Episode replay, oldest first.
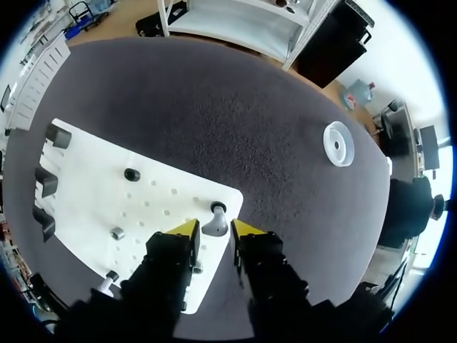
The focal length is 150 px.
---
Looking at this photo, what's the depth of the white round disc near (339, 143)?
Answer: 15.9 cm from the camera.
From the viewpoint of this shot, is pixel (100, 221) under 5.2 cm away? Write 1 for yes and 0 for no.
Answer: 0
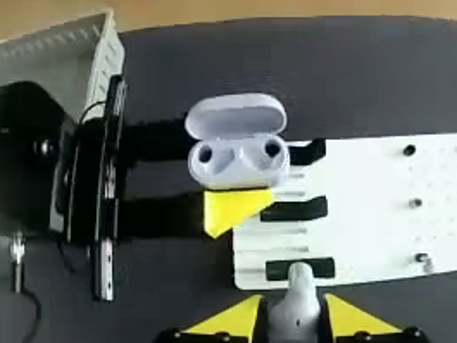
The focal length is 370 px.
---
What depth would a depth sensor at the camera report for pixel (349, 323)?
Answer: Pixel (349, 323) sits about 8.9 cm away.
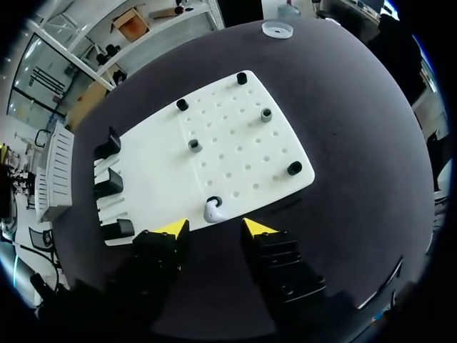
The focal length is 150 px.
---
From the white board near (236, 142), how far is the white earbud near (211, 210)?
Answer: Looks like 7.1 cm.
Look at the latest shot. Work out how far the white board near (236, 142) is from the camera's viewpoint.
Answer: Around 15.3 cm.
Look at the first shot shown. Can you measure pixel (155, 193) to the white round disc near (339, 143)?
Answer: 23.1 cm or so.
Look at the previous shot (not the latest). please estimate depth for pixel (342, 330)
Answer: The depth is 8.6 cm.
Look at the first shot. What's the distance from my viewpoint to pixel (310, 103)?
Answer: Roughly 16.3 cm.
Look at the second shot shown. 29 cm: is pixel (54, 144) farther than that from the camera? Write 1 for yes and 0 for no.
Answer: 0
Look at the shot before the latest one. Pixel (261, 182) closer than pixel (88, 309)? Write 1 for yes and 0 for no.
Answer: 1
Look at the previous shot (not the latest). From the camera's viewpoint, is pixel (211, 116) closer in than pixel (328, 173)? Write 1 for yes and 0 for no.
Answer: 1
